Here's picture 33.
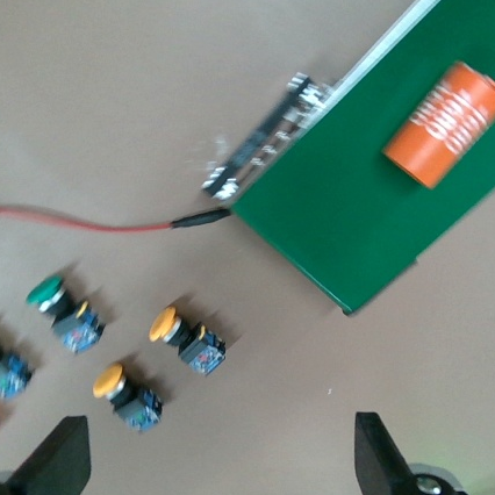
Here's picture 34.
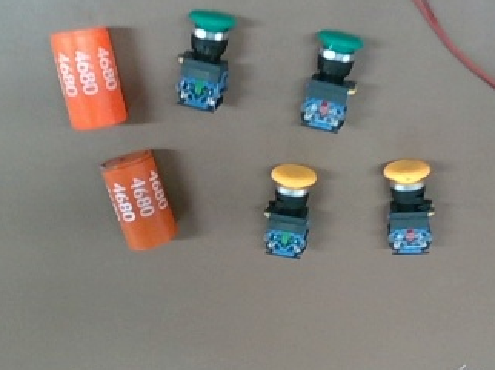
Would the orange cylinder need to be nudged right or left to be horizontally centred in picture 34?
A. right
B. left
A

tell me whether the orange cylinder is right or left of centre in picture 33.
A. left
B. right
B

